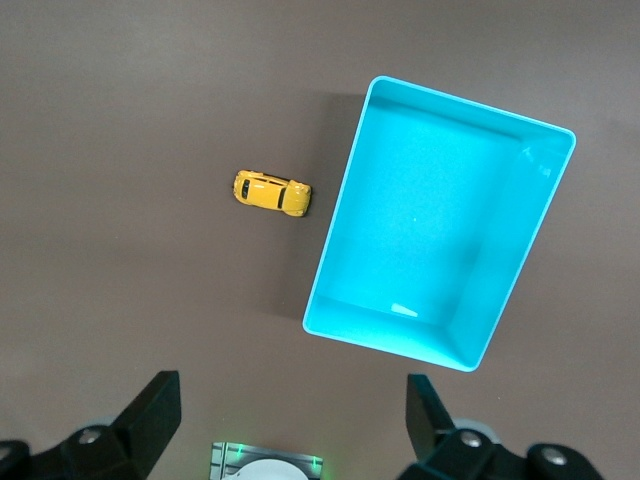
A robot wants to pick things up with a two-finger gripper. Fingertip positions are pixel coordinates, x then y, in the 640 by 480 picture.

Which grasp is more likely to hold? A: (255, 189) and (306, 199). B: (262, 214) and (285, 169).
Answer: B

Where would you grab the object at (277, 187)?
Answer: [[267, 212], [277, 170]]

